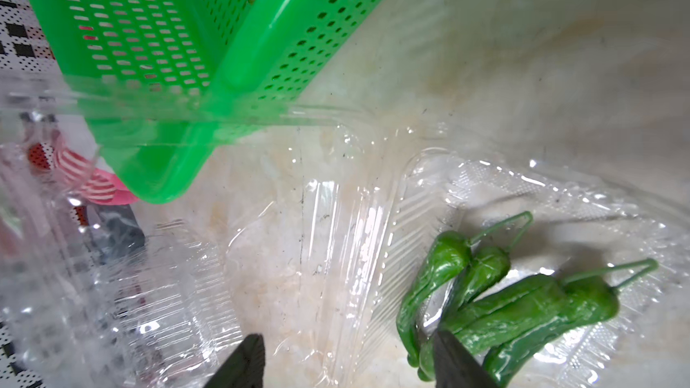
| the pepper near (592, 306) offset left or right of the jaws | Right: 10.8 centimetres. |
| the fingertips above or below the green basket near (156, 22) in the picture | Below. |
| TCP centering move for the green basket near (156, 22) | Left: 15.9 centimetres; up: 11.0 centimetres. |
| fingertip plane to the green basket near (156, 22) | 20.3 centimetres. |
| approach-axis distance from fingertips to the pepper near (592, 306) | 2.6 centimetres. |
